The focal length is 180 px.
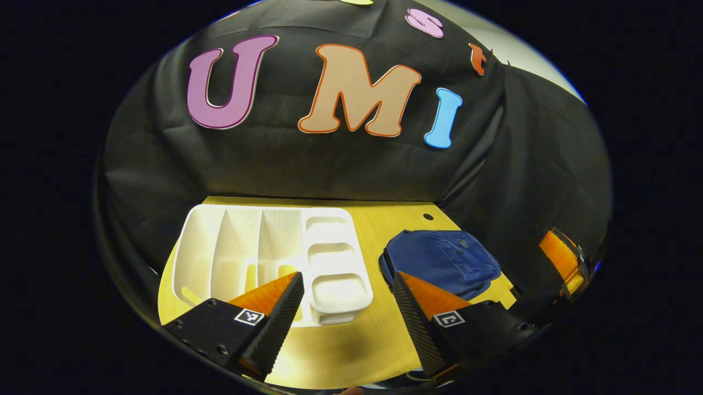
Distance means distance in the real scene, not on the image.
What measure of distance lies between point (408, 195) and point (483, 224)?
2.031ft

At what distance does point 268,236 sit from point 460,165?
0.80 meters

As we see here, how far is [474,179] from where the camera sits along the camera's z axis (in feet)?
2.47

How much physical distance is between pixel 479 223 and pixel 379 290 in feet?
2.84

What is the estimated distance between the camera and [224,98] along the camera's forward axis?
28.6cm

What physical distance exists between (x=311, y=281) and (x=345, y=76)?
52.7 cm

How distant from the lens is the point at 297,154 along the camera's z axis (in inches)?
18.88

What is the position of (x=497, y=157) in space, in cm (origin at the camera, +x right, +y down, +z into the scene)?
(74.0, -25.5, 63.9)

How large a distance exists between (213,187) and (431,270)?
0.77 meters

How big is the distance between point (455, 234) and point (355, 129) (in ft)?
1.68

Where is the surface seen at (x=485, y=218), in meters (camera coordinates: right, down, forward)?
(0.830, 0.123, 0.861)

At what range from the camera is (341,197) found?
65.7 centimetres

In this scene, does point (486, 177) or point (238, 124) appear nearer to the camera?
point (238, 124)

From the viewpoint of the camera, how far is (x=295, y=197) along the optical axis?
65.3 centimetres

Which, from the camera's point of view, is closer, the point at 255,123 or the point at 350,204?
the point at 255,123

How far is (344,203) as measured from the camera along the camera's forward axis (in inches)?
27.91

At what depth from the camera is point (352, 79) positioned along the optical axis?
0.36 metres

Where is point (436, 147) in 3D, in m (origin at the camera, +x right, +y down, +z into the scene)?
(0.323, -0.231, 0.585)

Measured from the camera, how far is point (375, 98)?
410mm

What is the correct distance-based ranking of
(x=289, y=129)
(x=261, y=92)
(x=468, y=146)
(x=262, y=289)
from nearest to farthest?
(x=262, y=289), (x=261, y=92), (x=289, y=129), (x=468, y=146)

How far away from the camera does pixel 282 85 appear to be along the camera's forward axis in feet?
1.07

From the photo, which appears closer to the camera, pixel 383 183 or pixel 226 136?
pixel 226 136

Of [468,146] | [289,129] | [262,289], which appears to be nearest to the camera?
[262,289]
